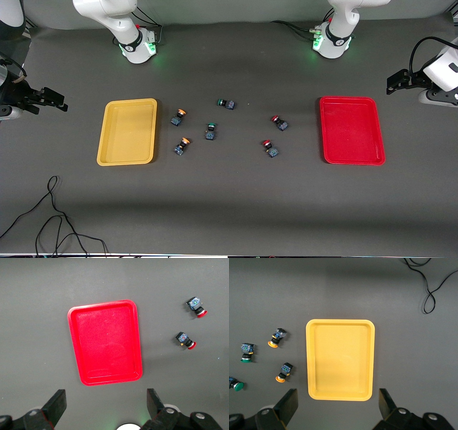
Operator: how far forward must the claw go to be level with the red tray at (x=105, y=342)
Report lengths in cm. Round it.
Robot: 42
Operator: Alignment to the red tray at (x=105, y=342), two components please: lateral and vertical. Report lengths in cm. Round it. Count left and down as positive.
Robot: [3, -4]
